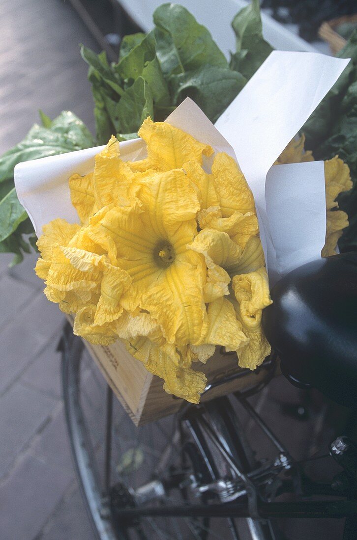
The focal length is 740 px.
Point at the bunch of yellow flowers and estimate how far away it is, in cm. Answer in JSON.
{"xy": [161, 258], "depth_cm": 87.2}
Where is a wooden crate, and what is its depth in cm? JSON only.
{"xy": [150, 385], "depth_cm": 92.3}
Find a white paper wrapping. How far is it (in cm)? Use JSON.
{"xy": [242, 140], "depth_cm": 92.3}
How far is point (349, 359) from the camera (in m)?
0.784
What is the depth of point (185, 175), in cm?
84.3
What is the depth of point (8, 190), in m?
1.085
